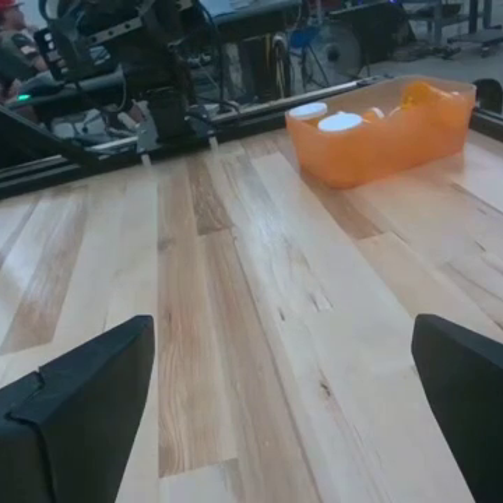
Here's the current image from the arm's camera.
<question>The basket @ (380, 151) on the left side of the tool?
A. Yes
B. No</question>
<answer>B</answer>
